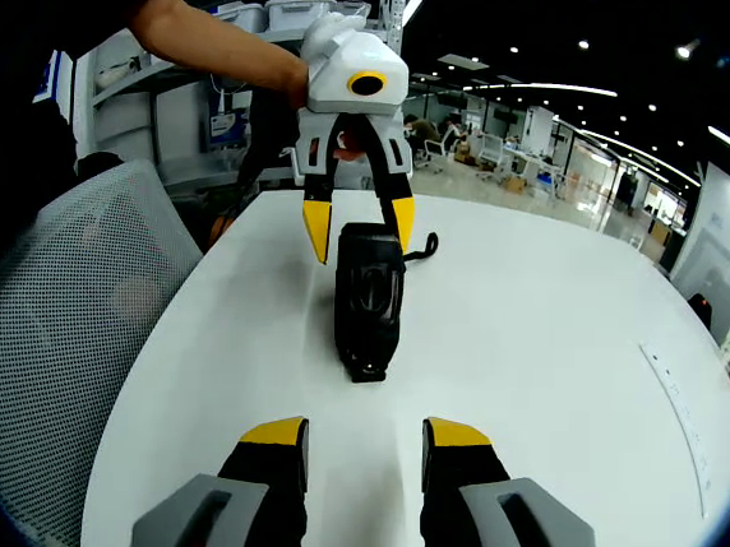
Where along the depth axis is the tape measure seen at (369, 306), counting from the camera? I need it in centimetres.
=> ~17.0 centimetres.
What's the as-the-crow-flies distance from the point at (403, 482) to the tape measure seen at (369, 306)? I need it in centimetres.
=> ~11.3 centimetres.
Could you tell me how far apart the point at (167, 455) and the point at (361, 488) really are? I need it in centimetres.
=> ~12.7 centimetres.
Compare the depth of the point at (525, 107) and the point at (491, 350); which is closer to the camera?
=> The point at (491, 350).
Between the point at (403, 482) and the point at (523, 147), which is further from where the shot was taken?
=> The point at (523, 147).
